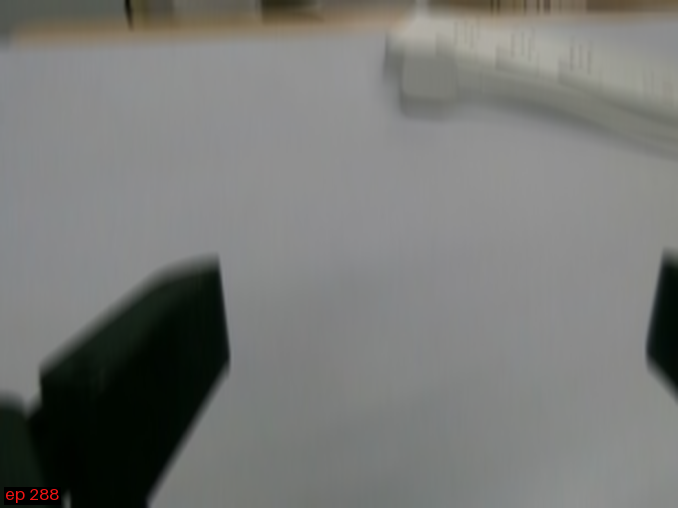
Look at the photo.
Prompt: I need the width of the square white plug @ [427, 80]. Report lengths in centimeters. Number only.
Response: 3.8

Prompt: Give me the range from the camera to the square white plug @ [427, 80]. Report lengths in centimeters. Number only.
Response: 31.2

